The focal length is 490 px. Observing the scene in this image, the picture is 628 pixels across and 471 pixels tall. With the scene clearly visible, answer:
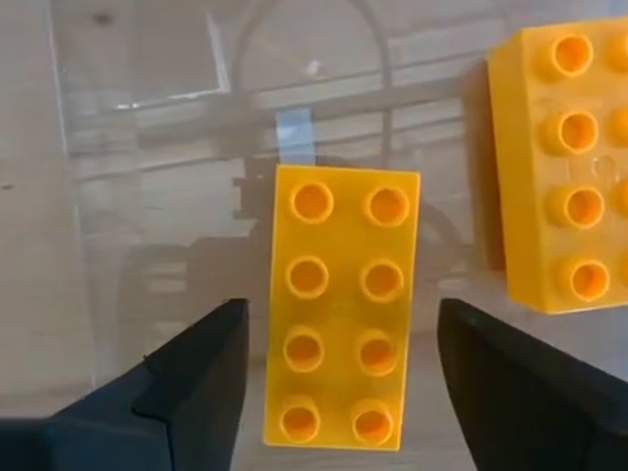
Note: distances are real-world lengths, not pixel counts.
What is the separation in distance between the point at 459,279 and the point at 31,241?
0.12 meters

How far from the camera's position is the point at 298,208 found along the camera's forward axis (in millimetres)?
112

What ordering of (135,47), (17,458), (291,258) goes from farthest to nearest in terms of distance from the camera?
(135,47)
(291,258)
(17,458)

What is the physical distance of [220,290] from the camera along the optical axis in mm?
141

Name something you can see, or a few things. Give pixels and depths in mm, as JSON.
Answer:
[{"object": "yellow block", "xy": [339, 305], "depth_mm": 109}]

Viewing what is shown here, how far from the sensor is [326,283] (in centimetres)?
10.9

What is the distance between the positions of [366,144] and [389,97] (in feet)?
0.05

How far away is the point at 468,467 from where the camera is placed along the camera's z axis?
14.4cm

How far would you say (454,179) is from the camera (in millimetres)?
144

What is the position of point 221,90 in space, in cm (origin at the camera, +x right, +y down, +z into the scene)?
(-2.7, -4.2, 14.0)

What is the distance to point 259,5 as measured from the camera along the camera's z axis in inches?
5.50

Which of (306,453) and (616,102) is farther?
(306,453)

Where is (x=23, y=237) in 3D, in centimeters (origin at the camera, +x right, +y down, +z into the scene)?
(-8.3, 0.0, 13.6)

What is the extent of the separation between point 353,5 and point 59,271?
11.4 centimetres

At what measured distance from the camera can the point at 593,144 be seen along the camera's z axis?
11.4cm

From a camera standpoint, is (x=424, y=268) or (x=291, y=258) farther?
(x=424, y=268)

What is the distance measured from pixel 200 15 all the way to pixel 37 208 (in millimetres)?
72

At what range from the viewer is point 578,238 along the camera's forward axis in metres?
0.12
